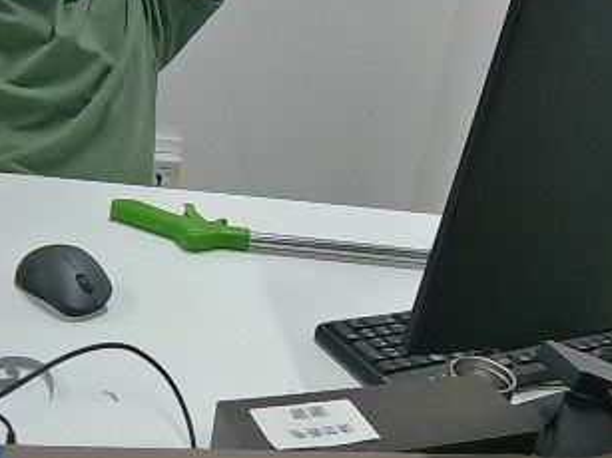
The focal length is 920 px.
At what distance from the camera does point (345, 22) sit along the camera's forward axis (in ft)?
7.929

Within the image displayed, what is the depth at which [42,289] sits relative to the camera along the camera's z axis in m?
0.857

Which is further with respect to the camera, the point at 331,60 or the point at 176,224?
the point at 331,60

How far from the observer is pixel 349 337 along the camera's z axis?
0.866 m

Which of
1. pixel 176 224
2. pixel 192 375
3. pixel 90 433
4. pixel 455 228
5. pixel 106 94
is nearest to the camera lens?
pixel 455 228

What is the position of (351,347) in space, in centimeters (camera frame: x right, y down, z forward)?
(4.3, 11.0, 85.0)

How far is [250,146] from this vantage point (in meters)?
2.504

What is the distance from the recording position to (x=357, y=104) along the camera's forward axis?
2.512m

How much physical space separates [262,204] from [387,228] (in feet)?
0.543

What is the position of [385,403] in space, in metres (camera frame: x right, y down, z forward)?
(0.059, 0.129, 0.676)

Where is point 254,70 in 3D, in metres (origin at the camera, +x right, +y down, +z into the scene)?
(-0.135, -0.413, 2.422)

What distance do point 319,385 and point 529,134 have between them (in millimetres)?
346

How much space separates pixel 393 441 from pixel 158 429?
19.2cm

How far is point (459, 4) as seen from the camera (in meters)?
2.460

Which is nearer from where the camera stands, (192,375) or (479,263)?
(479,263)

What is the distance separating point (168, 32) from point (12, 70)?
0.248 meters

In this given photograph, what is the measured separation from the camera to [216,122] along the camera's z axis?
246.1 cm

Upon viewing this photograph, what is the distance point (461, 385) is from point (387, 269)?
35.9 centimetres

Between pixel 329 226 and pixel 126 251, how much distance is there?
0.929ft

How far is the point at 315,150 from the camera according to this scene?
2.544 meters

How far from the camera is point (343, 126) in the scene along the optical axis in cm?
252.8

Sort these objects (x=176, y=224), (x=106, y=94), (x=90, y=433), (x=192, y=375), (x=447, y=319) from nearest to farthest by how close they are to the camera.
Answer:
(x=447, y=319), (x=90, y=433), (x=192, y=375), (x=176, y=224), (x=106, y=94)

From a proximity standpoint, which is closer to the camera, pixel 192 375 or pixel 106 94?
pixel 192 375
